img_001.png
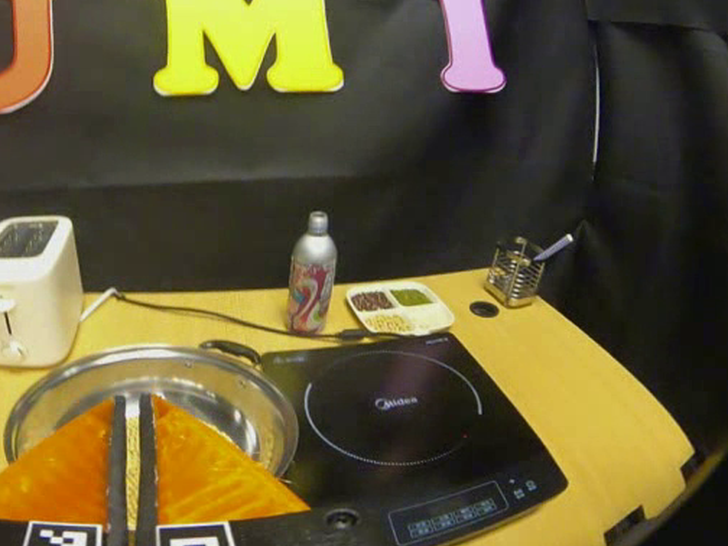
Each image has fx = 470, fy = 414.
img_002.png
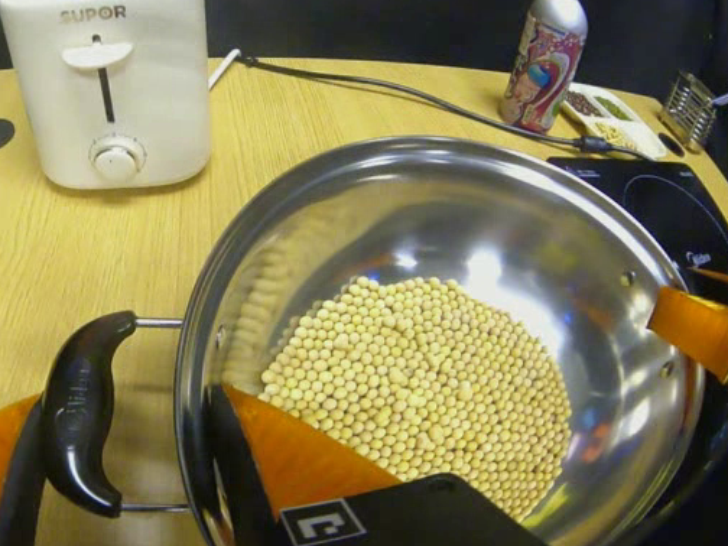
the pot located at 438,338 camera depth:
242 mm
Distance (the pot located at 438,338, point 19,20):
284 mm
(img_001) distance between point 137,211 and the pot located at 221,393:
456 mm
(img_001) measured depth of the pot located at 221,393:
432 mm
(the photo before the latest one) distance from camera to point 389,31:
808 mm
